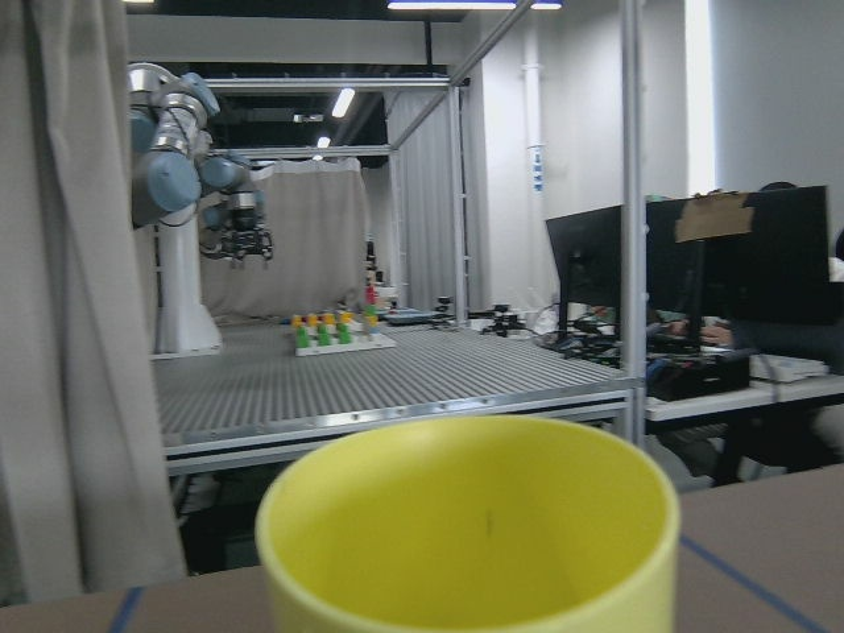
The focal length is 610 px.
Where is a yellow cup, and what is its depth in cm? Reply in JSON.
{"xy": [514, 524], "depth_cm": 13.2}
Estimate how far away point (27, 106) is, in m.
0.867
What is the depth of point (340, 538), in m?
0.124
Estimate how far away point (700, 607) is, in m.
0.381
